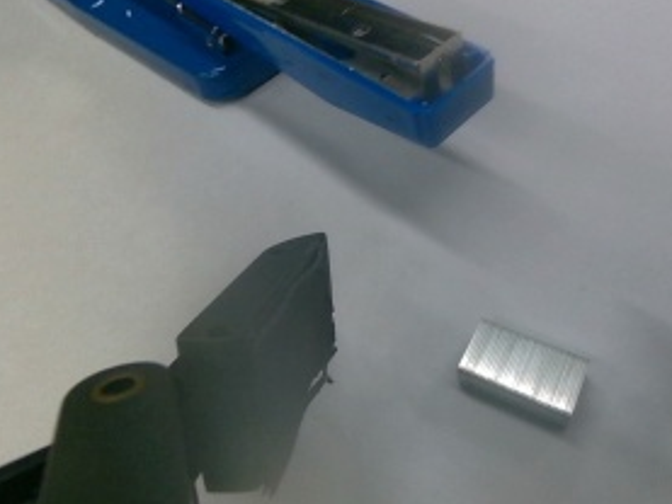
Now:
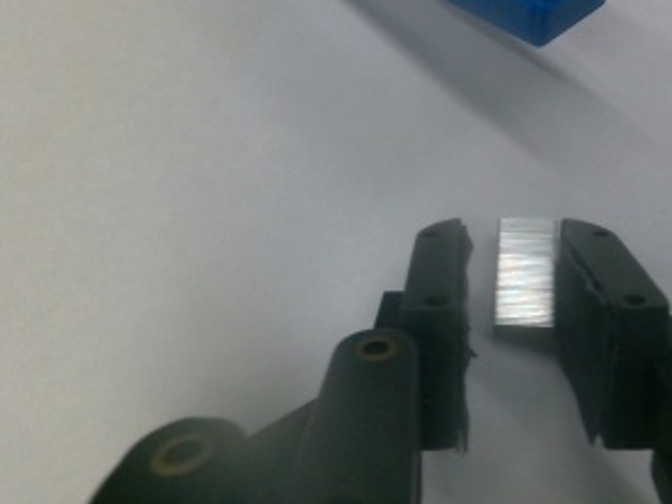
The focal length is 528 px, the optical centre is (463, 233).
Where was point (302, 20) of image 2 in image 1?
[217, 142]
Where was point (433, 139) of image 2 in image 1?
[349, 244]
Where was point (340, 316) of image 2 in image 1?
hidden
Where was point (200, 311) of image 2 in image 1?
hidden
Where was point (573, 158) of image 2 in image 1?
[489, 245]
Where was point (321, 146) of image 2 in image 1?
[238, 266]
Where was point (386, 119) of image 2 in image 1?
[303, 230]
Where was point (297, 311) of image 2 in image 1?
hidden
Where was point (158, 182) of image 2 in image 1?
[72, 325]
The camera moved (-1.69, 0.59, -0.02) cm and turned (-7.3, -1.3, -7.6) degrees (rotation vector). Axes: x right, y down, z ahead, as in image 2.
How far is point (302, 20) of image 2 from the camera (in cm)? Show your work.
In image 1: (217, 142)
Lens distortion: small
Without the rotation = (217, 142) rotated by (7.3, 1.3, 7.6) degrees = (242, 40)
Shift in x = 242 - 302 = -60 px
Pixels from centre = 242 - 463 = -221 px
Depth = (focal length × move right - pixels from centre × move ahead) / shift = (528 × (-1.69) - (-221) × (-0.02)) / (-60) = (-892.32 - 4.42) / (-60) = -896.74 / (-60) = 14.9 cm
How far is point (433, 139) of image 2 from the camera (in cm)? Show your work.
In image 1: (349, 244)
Lens distortion: small
Without the rotation = (349, 244) rotated by (7.3, 1.3, 7.6) degrees = (365, 162)
Shift in x = 365 - 433 = -68 px
Pixels from centre = 365 - 463 = -98 px
Depth = (focal length × move right - pixels from centre × move ahead) / shift = (528 × (-1.69) - (-98) × (-0.02)) / (-68) = (-892.32 - 1.96) / (-68) = -894.28 / (-68) = 13.2 cm
